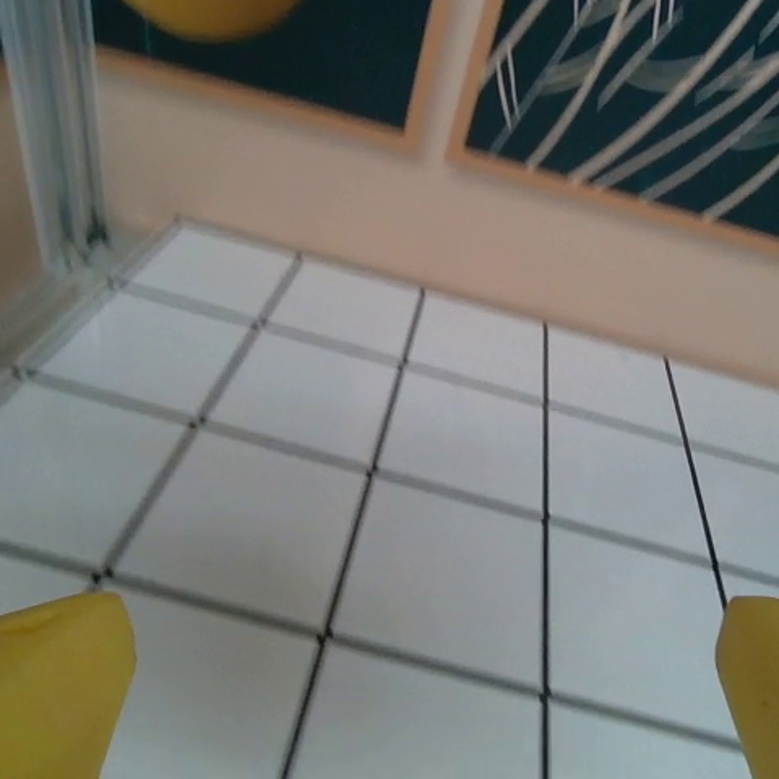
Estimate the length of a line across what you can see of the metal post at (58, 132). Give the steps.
Physical size ≈ 5.2 cm
Opposite edges: (20, 138), (96, 127)
Size in the image = √((96 − 20)² + (138 − 127)²) = 77 px
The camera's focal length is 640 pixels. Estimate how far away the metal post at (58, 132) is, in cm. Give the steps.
Distance from the camera = focal length × physical size ÷ size in the image = 640 × 5.2 ÷ 77 = 43.2 cm
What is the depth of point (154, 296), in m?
0.428
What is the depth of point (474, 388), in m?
0.429
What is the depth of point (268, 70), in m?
0.427
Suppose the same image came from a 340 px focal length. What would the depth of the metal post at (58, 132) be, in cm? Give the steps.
Distance from the camera = focal length × physical size ÷ size in the image = 340 × 5.2 ÷ 77 = 23.0 cm
